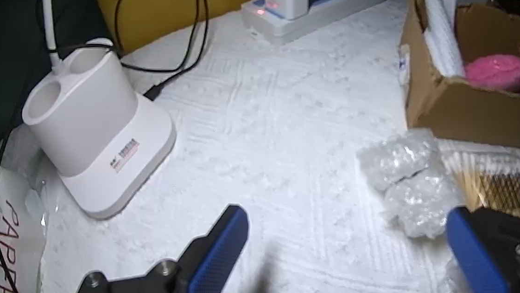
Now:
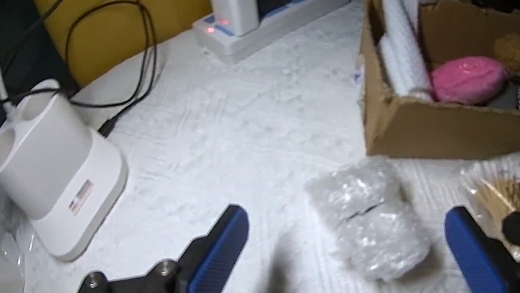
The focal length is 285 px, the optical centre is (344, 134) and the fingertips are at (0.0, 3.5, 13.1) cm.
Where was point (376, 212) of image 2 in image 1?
[422, 176]
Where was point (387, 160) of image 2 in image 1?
[430, 133]
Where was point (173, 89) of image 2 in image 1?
[222, 63]
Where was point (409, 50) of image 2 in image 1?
[450, 44]
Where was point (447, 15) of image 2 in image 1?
[478, 17]
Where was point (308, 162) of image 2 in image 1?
[356, 134]
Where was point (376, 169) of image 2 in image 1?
[421, 139]
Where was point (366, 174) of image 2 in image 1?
[412, 143]
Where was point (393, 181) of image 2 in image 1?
[436, 150]
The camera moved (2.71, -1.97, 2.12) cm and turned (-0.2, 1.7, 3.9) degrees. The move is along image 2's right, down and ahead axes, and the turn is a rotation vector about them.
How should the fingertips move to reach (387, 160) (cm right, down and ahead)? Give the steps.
Match in image 1: (430, 133)
Lens distortion: too large to triangulate
Depth by eye ≈ 15.4 cm
Right of the camera = (x - centre x) · depth / focal length = (387 - 344) · 15.4 / 285 = 2.3 cm
Down from the camera = (y - centre y) · depth / focal length = (160 - 134) · 15.4 / 285 = 1.4 cm
From the fingertips = (right, down, depth) - fingertips = (2.3, 1.4, 15.4) - (0.0, 3.5, 13.1) = (2.3, -2.1, 2.3) cm
Would closing now pinch that exact spot? no
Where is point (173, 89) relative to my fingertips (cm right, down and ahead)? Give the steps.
Match in image 1: (222, 63)
Lens distortion: too large to triangulate
Depth by eye ≈ 22.0 cm
Right of the camera ≈ -15.4 cm
Down from the camera ≈ -4.0 cm
From the fingertips = (right, down, depth) - fingertips = (-15.4, -4.0, 22.0) - (0.0, 3.5, 13.1) = (-15.4, -7.5, 8.9) cm
Would closing now pinch that exact spot? no
